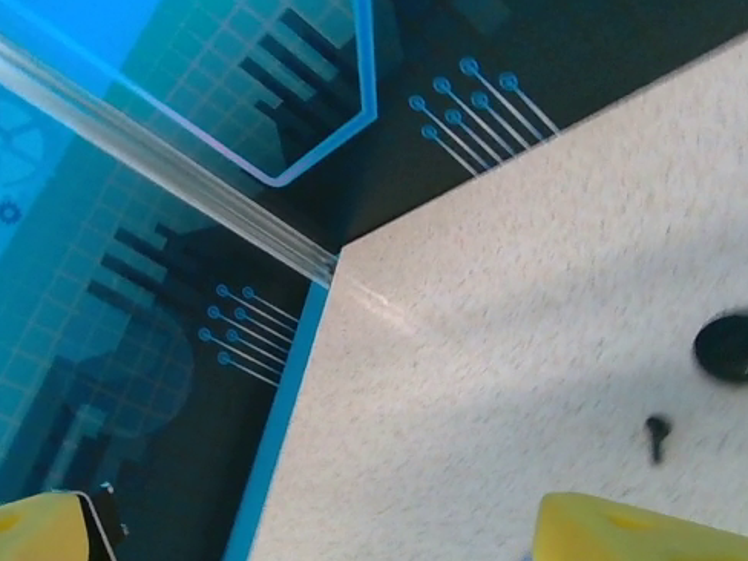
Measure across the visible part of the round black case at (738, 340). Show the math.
True size ≈ 4.5 cm
Edges: (738, 313), (738, 383)
Size in the image = 383 - 313 = 70 px
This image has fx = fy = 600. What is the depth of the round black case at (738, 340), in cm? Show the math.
Distance = focal length × true size / size in the image = 600 × 4.5 / 70 = 38.6 cm
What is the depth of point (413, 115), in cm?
68.4
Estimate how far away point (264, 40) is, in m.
0.659
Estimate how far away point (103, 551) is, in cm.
21.8
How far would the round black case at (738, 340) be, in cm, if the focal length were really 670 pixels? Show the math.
Distance = focal length × true size / size in the image = 670 × 4.5 / 70 = 43.1 cm
